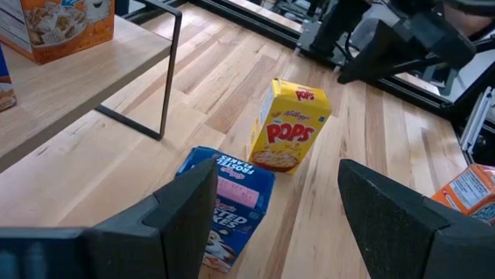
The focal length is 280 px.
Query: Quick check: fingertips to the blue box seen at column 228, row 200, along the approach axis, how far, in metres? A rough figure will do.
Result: 0.08 m
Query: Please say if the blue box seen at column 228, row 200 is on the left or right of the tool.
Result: left
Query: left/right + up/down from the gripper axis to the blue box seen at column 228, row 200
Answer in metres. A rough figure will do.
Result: 0.03 m to the left; 0.07 m down
